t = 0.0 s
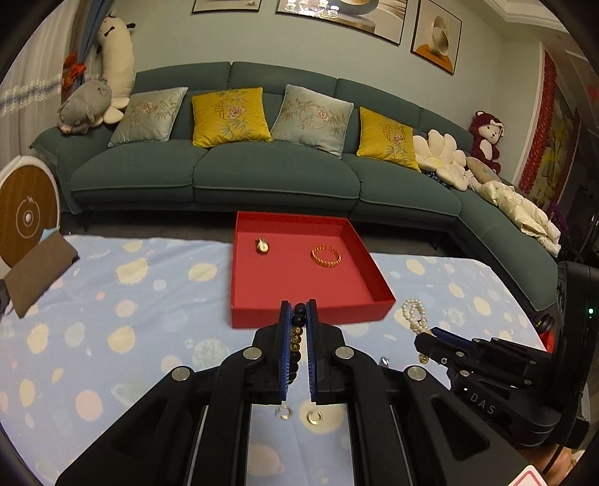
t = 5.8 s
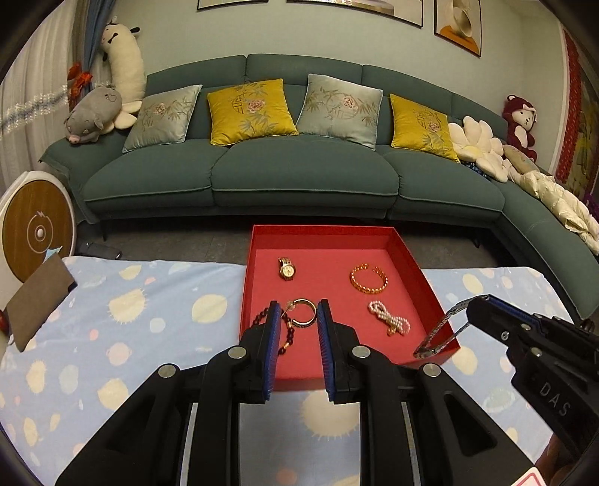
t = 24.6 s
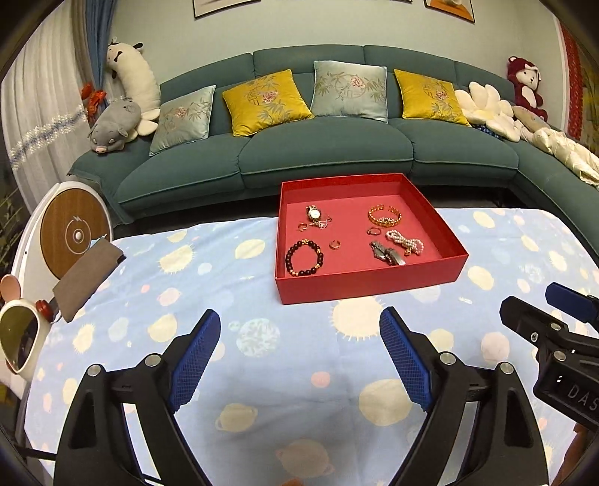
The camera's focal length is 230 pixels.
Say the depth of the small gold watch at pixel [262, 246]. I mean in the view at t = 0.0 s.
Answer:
about 434 millimetres
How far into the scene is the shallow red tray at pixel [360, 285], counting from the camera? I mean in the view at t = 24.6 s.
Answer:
about 257 millimetres
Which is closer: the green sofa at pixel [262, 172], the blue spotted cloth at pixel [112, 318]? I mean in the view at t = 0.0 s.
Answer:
the blue spotted cloth
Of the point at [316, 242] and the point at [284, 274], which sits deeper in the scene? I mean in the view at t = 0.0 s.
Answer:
the point at [316, 242]
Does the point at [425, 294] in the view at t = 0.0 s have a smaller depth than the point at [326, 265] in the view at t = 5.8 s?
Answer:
no
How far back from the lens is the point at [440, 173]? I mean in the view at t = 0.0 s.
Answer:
about 1213 millimetres
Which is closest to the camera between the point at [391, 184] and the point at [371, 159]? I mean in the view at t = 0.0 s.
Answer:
the point at [391, 184]
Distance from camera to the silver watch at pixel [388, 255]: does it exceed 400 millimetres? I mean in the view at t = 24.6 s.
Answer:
no
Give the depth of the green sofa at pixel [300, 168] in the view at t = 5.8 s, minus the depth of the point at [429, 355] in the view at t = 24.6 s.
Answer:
715 millimetres
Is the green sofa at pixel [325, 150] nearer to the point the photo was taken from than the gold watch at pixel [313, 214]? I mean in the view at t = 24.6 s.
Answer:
no
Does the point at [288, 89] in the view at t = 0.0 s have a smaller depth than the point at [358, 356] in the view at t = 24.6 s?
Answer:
no
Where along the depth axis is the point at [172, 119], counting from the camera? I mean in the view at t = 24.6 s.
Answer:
about 1031 millimetres
